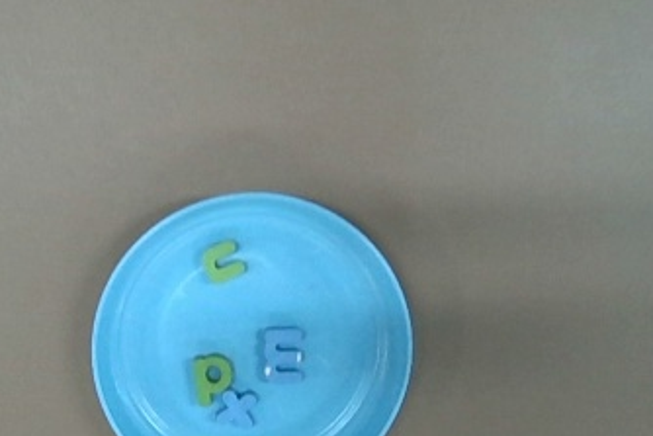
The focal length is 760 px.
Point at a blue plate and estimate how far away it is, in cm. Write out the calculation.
Position in the image: (251, 327)
Edge pixels: (92, 348), (411, 348)
Apparent span = 411 − 92 = 319 px
Actual span ≈ 19.9 cm
Distance = focal length × actual span ÷ apparent span = 760 × 19.9 ÷ 319 = 47.4 cm
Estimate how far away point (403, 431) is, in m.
0.506
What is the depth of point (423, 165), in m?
0.489
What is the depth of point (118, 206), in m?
0.485
